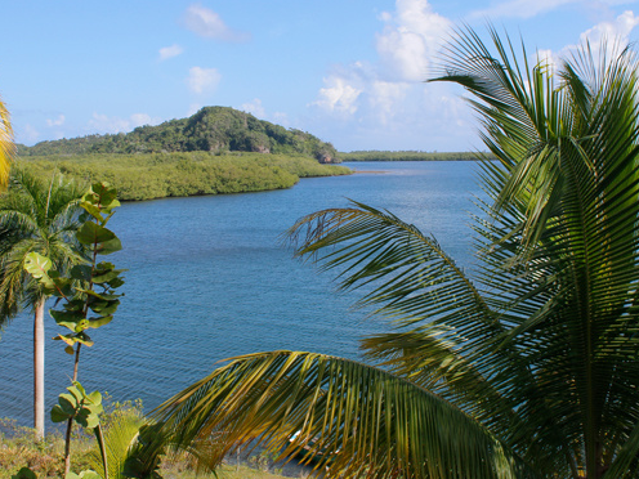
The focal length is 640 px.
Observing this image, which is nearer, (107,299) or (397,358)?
(107,299)

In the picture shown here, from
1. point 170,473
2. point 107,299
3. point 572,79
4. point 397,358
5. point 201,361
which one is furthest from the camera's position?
point 201,361

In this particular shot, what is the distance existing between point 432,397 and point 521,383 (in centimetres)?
88

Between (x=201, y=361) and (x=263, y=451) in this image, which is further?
(x=201, y=361)

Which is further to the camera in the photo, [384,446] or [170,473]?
[170,473]

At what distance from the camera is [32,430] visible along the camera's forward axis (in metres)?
15.4

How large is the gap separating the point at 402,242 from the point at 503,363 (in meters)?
1.07

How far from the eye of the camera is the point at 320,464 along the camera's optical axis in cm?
386

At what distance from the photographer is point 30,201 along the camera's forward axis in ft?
50.3

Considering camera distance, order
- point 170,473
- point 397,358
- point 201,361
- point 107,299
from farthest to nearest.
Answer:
1. point 201,361
2. point 170,473
3. point 397,358
4. point 107,299

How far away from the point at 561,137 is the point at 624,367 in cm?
148

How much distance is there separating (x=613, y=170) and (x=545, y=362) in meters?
1.39

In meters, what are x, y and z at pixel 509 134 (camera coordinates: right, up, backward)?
(1.33, 0.74, -4.52)

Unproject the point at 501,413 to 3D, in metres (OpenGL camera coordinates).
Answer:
(1.22, -1.17, -4.46)

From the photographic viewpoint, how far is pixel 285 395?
3.64 m

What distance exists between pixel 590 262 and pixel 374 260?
4.66 ft

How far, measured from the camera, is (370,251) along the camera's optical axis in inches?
184

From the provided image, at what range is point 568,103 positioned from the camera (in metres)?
4.23

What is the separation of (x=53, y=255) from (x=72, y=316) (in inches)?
516

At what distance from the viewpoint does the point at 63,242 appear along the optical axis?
16.0 m

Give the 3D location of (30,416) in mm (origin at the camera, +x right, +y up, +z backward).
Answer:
(-9204, -5618, -20396)

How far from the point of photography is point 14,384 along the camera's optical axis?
23160 millimetres

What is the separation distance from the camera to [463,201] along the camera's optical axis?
70.1 m
